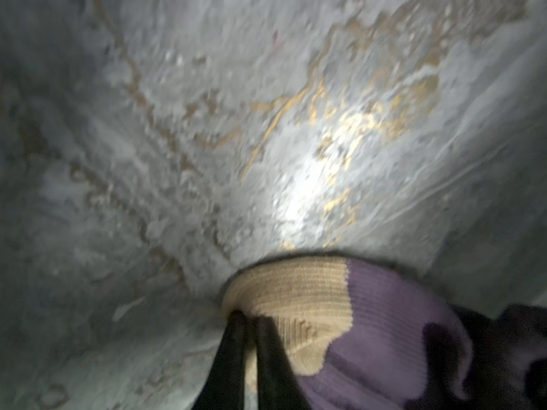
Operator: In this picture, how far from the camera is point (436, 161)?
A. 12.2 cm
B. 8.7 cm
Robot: B
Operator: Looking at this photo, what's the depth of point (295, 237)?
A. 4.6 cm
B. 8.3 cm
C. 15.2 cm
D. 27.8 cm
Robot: B
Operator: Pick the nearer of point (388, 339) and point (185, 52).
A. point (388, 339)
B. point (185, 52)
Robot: B
